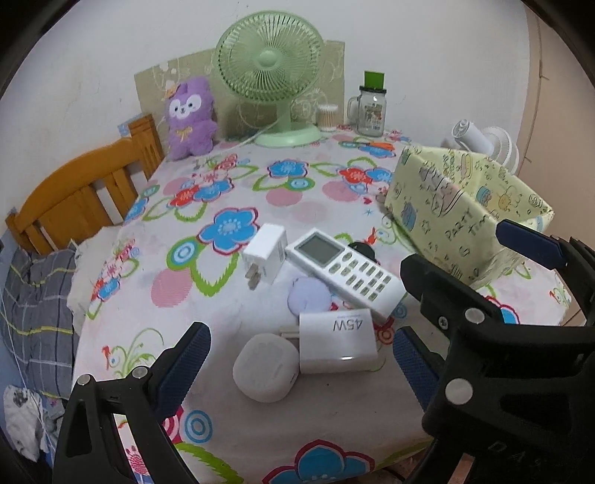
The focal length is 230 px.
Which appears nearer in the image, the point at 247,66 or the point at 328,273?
the point at 328,273

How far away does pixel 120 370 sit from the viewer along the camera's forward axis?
0.503 feet

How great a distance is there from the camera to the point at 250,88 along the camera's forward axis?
1.142 feet

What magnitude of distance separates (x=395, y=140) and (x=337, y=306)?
20.95 inches

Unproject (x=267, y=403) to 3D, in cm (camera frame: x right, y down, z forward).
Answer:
(-2.4, 10.7, 14.7)

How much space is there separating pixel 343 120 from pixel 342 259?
1.949 feet

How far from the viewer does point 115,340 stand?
0.575 feet

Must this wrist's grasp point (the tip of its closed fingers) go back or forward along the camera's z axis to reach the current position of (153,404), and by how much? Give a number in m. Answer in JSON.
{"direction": "back", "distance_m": 0.074}

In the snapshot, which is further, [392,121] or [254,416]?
[392,121]

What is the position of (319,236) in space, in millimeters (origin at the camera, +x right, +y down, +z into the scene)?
(20, -25, 238)

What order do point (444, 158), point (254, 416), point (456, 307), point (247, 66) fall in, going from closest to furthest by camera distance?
point (456, 307) → point (254, 416) → point (444, 158) → point (247, 66)

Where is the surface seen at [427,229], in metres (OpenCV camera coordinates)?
(0.133, -0.032, 0.212)

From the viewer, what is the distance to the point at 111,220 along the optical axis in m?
0.622

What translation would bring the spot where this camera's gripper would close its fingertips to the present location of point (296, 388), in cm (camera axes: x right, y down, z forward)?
(-0.2, 6.3, 2.5)

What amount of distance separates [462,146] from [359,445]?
0.906m

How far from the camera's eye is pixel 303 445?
4.87 inches

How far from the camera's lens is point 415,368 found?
0.077m

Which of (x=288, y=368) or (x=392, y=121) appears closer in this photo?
(x=288, y=368)

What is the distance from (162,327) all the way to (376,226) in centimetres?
27.1

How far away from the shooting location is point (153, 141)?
475 millimetres

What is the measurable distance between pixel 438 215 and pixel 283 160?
1.074 ft

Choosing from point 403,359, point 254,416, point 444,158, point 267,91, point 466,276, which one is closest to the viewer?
point 403,359

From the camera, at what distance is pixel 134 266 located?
247 mm

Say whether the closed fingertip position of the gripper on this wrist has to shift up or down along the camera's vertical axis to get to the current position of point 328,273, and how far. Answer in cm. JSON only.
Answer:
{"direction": "up", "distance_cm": 2.3}

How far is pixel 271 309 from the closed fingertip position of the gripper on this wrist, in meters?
0.078

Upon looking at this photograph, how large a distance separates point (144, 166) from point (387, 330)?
707 mm

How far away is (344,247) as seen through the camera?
226 millimetres
